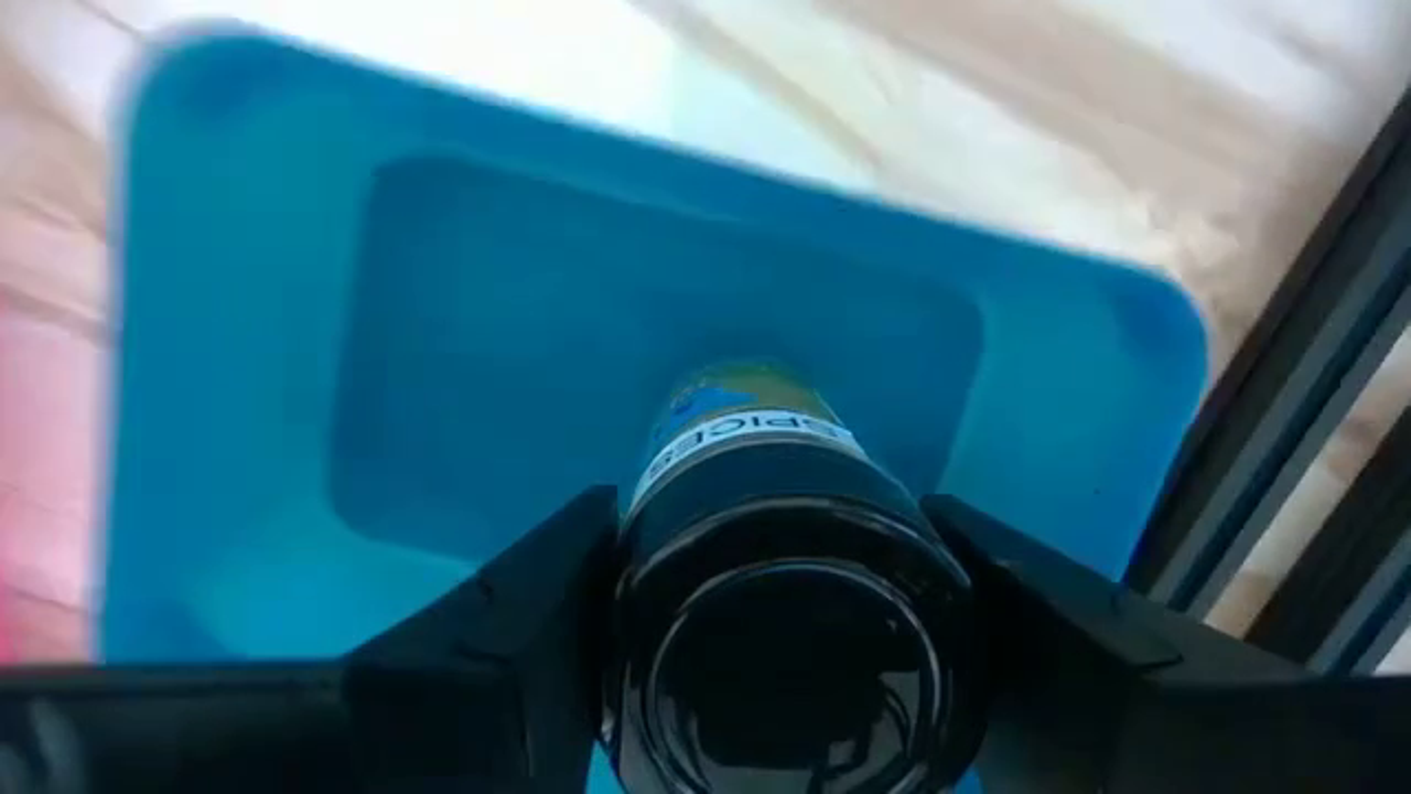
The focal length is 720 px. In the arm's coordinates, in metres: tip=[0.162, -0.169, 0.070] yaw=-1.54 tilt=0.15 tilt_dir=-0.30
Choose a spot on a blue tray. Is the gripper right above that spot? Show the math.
Blue tray: pixel (437, 272)
Spot straight below the gripper: (776, 524)
Gap right in the picture ≈ -0.076 m
Gap up in the picture ≈ 0.035 m
Picture right, in the arm's axes = (cos(yaw), sin(yaw)) = (cos(-1.54), sin(-1.54)) = (0.031, -1.000)
Picture up, in the arm's axes = (-sin(yaw), cos(yaw)) = (1.000, 0.031)
Move = gap right · picture right + gap up · picture up = -0.076 · (0.031, -1.000) + 0.035 · (1.000, 0.031) = (0.033, 0.077) m
Target = tip + move = (0.162, -0.169) + (0.033, 0.077) = (0.195, -0.092) m
Distance to move = √(0.033² + 0.077²) = 0.084 m
Lined up (within 0.02 m)? 0.084 ≥ 0.02, so no
